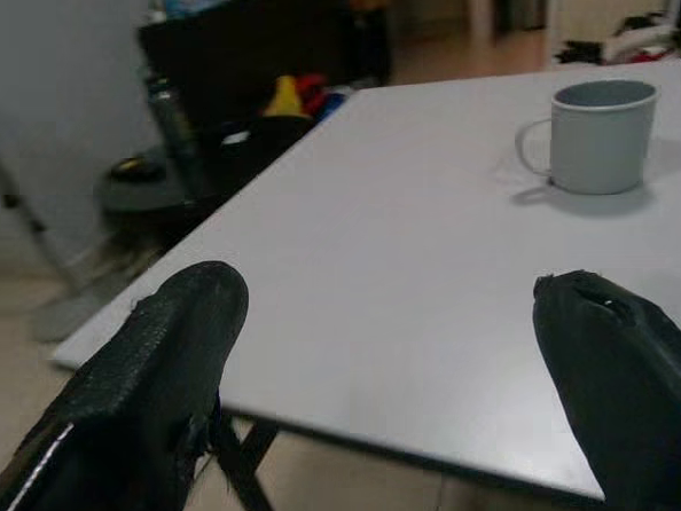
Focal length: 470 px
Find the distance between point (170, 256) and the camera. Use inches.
Roughly 19.7 in.
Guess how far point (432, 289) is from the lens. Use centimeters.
Looks like 36.1 cm.
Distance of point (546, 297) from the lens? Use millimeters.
The camera is 94 mm from point (546, 297).
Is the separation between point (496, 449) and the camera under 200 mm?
No.
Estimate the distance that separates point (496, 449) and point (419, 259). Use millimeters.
It comes to 183 mm.
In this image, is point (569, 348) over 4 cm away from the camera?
Yes.
